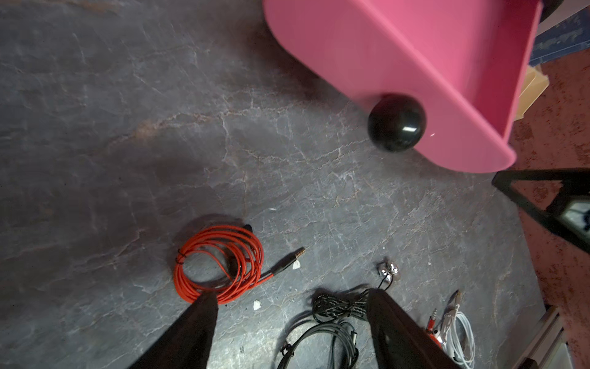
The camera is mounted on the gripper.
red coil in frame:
Yes.
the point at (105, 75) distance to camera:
158 millimetres.
